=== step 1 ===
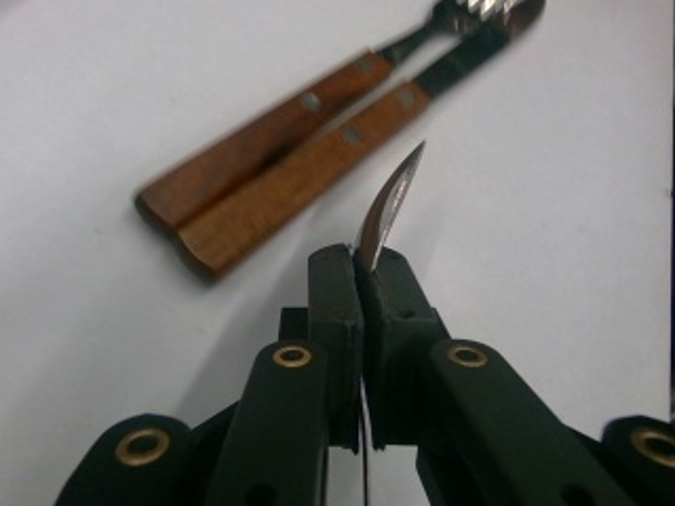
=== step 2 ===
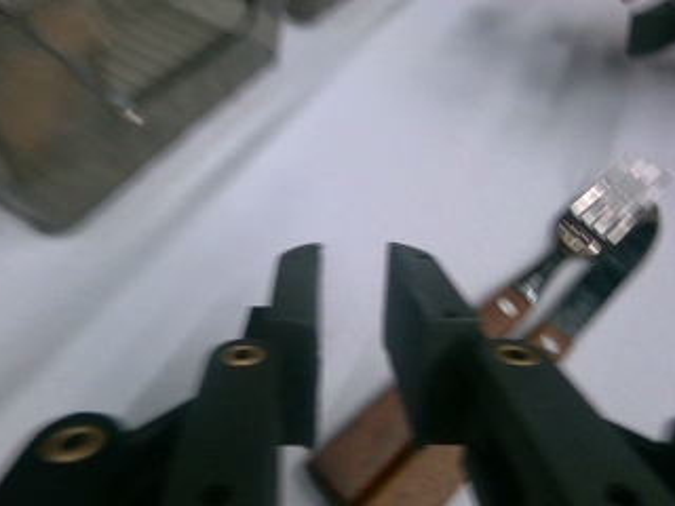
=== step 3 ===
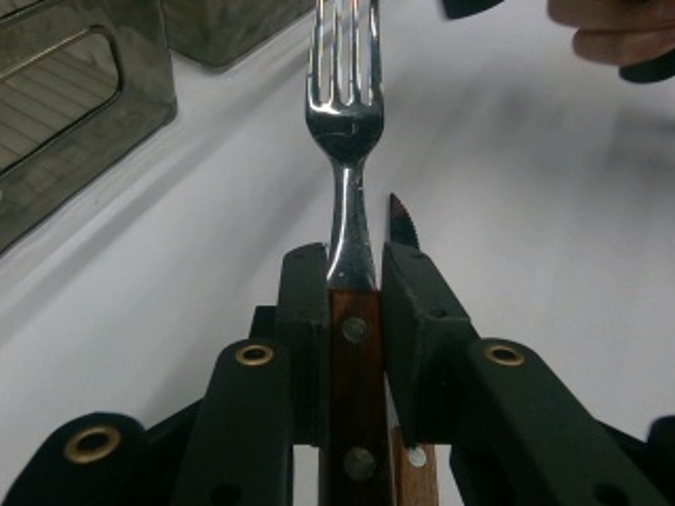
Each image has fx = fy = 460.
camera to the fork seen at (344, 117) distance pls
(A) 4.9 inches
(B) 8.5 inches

(A) 4.9 inches

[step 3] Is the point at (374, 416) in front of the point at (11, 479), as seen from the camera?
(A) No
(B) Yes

(B) Yes

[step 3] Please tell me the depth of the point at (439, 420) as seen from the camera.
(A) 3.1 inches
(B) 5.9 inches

(A) 3.1 inches

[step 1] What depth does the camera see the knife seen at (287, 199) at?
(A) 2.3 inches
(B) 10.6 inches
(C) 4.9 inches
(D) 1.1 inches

(C) 4.9 inches

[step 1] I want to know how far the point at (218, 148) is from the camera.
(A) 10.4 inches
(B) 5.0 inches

(B) 5.0 inches

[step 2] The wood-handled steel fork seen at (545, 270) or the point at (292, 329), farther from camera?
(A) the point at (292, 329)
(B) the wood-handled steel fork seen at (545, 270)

(B) the wood-handled steel fork seen at (545, 270)

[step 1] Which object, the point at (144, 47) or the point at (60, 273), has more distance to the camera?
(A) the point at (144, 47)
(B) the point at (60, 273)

(A) the point at (144, 47)

